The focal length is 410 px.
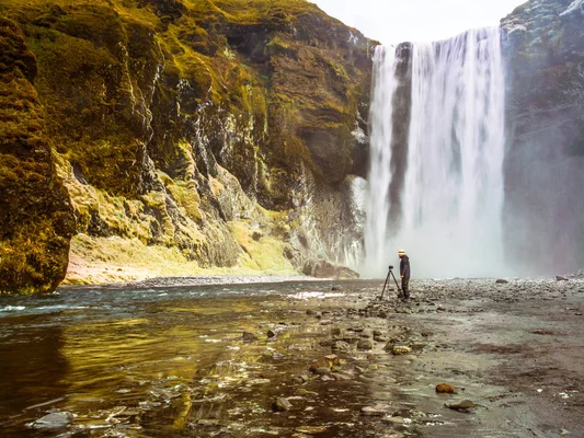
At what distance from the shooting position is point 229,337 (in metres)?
8.42

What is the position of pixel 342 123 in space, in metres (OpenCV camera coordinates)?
(7.67, -14.55, 62.71)

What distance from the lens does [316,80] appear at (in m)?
64.1

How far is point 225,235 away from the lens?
149 feet

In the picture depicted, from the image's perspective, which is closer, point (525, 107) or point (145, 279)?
point (145, 279)

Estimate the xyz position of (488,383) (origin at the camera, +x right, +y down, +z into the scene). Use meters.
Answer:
(2.35, 1.97, 4.89)

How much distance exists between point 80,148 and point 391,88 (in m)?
47.5

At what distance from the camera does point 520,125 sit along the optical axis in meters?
58.6

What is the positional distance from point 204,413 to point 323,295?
1763 centimetres

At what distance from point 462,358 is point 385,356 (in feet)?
3.88

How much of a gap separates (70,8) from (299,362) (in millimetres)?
44148

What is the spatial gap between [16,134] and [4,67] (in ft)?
17.2

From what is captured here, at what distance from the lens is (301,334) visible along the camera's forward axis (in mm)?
8717

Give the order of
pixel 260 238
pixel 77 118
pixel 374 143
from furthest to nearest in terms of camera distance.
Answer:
1. pixel 374 143
2. pixel 260 238
3. pixel 77 118

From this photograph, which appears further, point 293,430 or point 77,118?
point 77,118

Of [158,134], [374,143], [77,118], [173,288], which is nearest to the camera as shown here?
[173,288]

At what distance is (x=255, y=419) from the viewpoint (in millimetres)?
3759

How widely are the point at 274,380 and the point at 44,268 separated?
57.2 feet

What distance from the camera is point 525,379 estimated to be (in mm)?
5032

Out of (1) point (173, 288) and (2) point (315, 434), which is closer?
(2) point (315, 434)

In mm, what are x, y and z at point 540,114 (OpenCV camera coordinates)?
(34904, -14691, 57084)

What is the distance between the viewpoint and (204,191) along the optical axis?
46.6 m

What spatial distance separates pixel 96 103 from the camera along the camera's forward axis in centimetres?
3652
